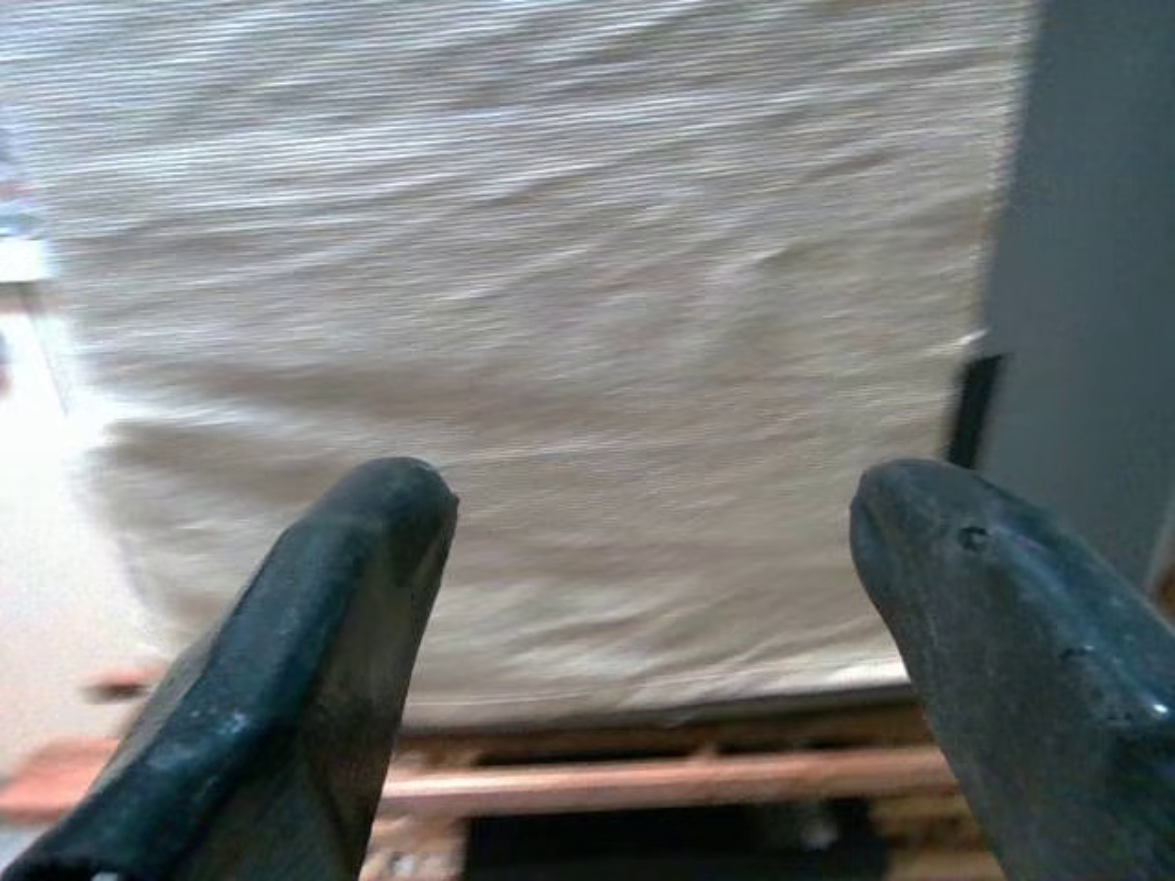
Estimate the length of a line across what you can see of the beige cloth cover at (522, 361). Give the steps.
Actual span: about 33.5 cm
Edge pixels: (83, 361), (962, 361)
Apparent span = 962 - 83 = 879 px
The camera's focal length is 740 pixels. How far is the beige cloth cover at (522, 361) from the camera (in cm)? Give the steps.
Depth = focal length * actual span / apparent span = 740 * 33.5 / 879 = 28.2 cm
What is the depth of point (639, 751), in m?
0.35
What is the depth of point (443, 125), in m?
0.24
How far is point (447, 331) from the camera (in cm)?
26.8
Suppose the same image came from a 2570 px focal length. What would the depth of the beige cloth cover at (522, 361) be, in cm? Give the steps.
Depth = focal length * actual span / apparent span = 2570 * 33.5 / 879 = 97.9 cm
